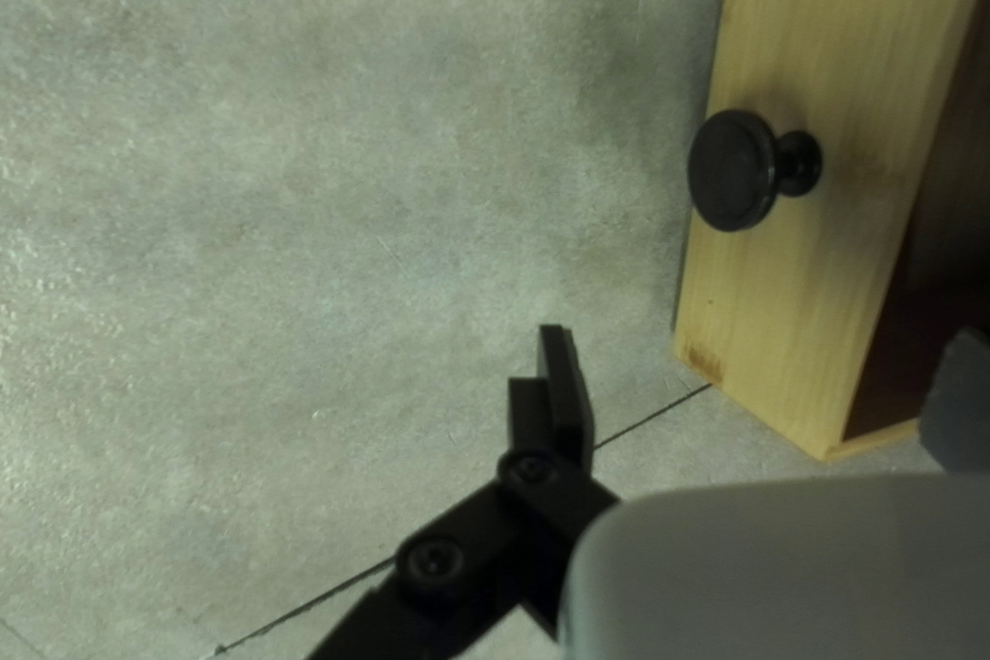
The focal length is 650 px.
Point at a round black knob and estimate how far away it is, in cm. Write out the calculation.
Position in the image: (748, 165)
Opposite edges: (689, 155), (802, 194)
Size in pixels = sqrt((802 - 689)**2 + (194 - 155)**2) = 120 px
Actual size ~ 3.1 cm
Distance from the camera = focal length * actual size / size in pixels = 650 * 3.1 / 120 = 16.8 cm
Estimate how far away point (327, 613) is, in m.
0.242
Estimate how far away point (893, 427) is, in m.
0.195
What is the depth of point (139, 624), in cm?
21.2
